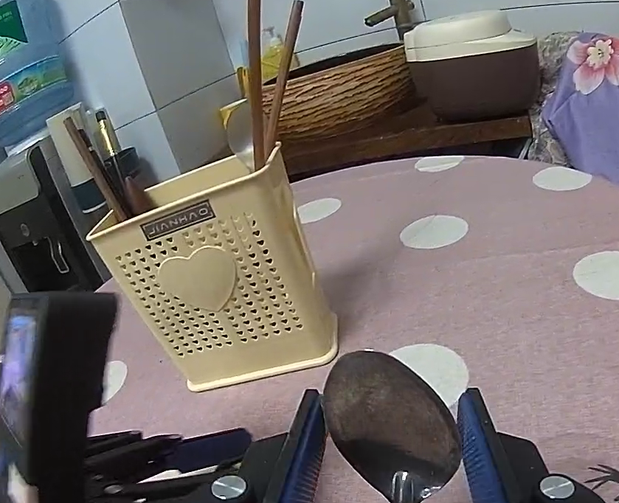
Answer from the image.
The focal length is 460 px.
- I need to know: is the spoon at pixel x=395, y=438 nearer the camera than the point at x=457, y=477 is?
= Yes
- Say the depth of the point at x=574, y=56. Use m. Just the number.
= 0.654
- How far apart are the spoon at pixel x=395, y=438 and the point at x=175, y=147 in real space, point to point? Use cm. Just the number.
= 107.7
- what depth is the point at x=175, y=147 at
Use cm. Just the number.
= 107.1
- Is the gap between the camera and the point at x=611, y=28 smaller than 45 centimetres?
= No
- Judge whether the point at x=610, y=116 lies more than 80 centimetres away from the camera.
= No
